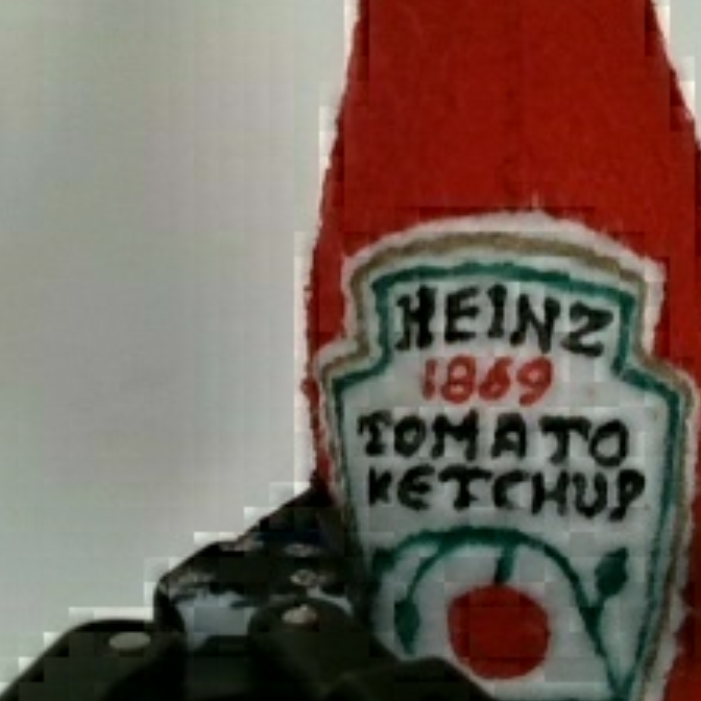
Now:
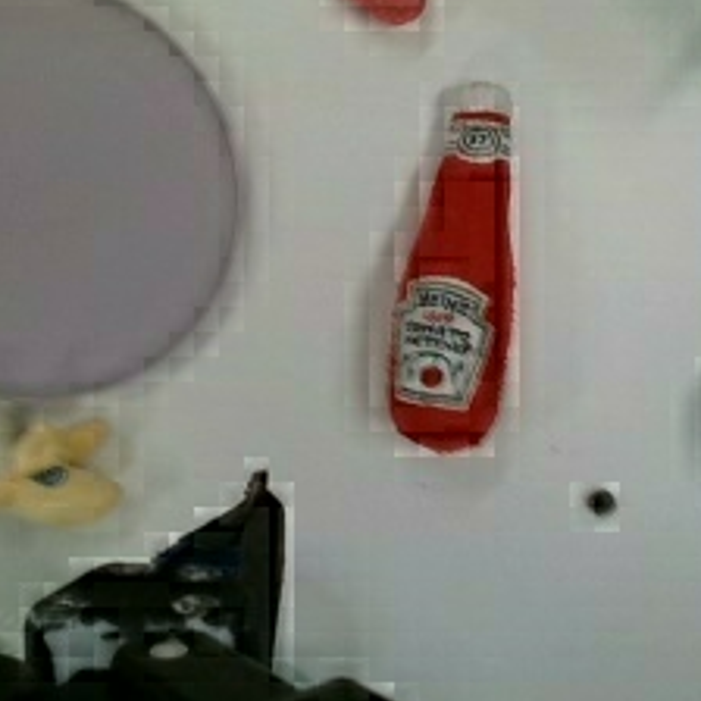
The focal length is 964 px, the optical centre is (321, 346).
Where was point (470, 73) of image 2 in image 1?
out of view
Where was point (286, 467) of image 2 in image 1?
hidden
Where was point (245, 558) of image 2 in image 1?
on the gripper
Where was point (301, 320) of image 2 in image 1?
hidden
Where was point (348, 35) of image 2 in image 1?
out of view
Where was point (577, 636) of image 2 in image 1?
out of view
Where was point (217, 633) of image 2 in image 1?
on the gripper
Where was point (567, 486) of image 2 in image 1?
out of view
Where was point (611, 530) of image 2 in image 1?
out of view
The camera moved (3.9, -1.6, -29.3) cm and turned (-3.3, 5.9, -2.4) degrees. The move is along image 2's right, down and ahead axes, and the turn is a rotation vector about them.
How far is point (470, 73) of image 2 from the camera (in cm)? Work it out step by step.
Same point in image 1: out of view, so can't triangulate
Estimated depth: about 53.8 cm
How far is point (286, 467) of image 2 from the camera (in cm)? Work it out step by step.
Same point in image 1: hidden, so can't triangulate
Estimated depth: about 53.0 cm
